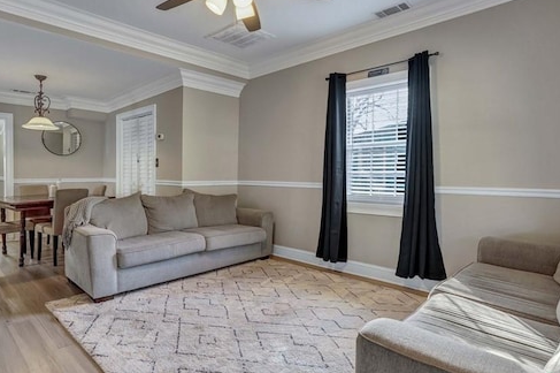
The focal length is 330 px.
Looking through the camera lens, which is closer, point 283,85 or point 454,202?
point 454,202

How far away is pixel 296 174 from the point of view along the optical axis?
14.1 feet

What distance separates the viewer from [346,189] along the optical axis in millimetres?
3805

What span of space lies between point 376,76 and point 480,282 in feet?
7.46

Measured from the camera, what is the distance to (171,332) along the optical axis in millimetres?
2382

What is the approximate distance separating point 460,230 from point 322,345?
1.71 metres

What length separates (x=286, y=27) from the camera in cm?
353

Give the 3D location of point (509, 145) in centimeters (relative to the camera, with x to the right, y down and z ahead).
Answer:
(190, -34, 279)

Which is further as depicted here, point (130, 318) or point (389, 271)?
point (389, 271)

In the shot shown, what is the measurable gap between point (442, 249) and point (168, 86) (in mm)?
4025

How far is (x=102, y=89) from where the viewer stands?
213 inches

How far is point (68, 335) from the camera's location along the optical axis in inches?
91.2

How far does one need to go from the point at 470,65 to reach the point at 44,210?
5.34 metres

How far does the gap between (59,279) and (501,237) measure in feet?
14.0

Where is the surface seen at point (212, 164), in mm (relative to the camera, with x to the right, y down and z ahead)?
(-996, -334, 4808)

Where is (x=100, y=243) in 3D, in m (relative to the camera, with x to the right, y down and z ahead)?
(-1.56, 0.49, 2.84)

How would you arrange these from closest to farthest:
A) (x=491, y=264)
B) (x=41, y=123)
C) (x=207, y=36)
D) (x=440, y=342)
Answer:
(x=440, y=342) < (x=491, y=264) < (x=207, y=36) < (x=41, y=123)

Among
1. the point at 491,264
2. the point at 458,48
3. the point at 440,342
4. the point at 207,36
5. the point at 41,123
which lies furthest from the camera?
the point at 41,123

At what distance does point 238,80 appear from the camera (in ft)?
15.7

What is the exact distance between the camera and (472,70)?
2964mm

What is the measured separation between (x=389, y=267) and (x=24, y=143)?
20.6 ft

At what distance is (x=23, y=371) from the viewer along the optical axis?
6.25ft
